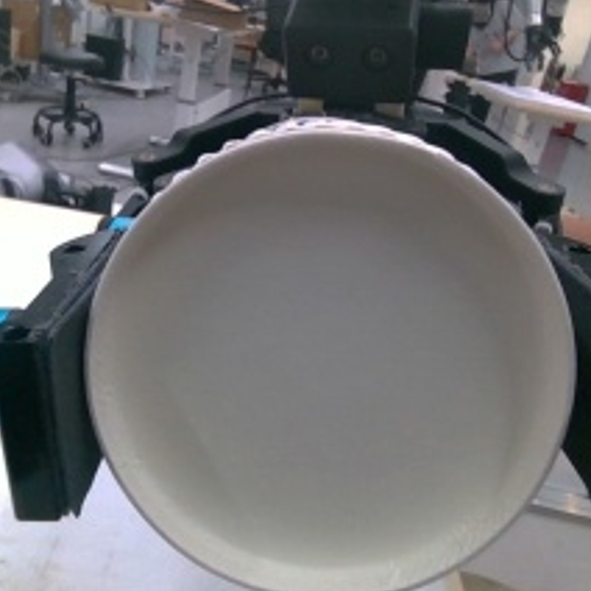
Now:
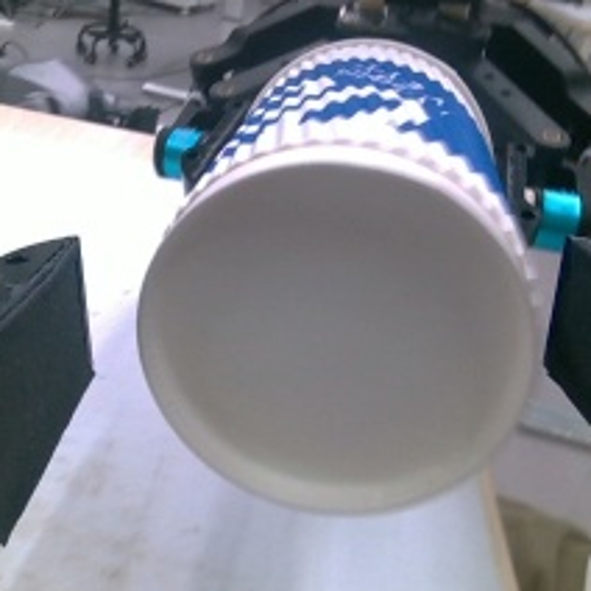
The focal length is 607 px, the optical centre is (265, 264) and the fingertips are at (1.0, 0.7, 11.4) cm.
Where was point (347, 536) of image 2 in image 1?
out of view
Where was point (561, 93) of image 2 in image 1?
[504, 173]
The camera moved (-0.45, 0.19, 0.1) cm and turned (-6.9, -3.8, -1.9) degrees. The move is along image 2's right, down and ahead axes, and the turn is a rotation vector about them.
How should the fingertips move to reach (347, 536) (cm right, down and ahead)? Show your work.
In image 1: out of view, so can't triangulate
Depth by eye ≈ 24.3 cm
Right of the camera = (x − centre x) × depth / focal length = (347 − 265) × 24.3 / 607 = 3.3 cm
Down from the camera = (y − centre y) × depth / focal length = (536 − 264) × 24.3 / 607 = 10.9 cm
Offset = (right, down, depth) − fingertips = (3.3, 10.9, 24.3) − (1.0, 0.7, 11.4) = (2.3, 10.2, 12.9) cm
Is that point where the fingertips would close? no
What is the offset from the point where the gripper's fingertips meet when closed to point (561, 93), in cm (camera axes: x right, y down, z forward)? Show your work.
In image 1: (504, 173)
Lens distortion: too large to triangulate
Depth by eye ≈ 17.5 cm
Right of the camera = (x − centre x) × depth / focal length = (561 − 265) × 17.5 / 607 = 8.5 cm
Down from the camera = (y − centre y) × depth / focal length = (93 − 264) × 17.5 / 607 = -4.9 cm
Offset = (right, down, depth) − fingertips = (8.5, -4.9, 17.5) − (1.0, 0.7, 11.4) = (7.5, -5.6, 6.1) cm
Is that point where the fingertips would close? no
